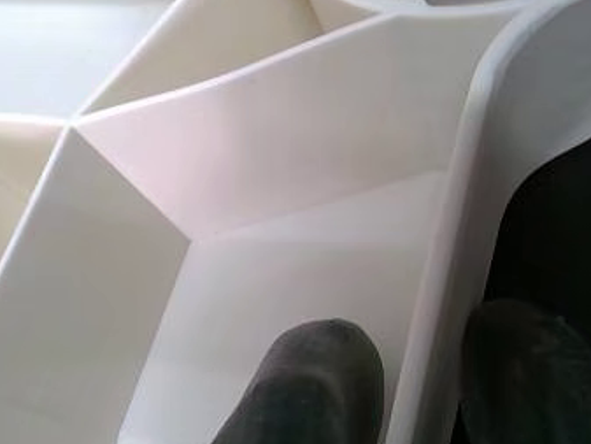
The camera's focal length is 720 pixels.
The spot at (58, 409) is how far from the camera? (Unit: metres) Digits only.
0.130
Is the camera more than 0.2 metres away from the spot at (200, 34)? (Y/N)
N
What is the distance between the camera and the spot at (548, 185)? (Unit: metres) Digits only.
0.145
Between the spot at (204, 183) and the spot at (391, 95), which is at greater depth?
spot at (204, 183)
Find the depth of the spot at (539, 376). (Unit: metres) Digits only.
0.069
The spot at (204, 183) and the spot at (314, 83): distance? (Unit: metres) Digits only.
0.035
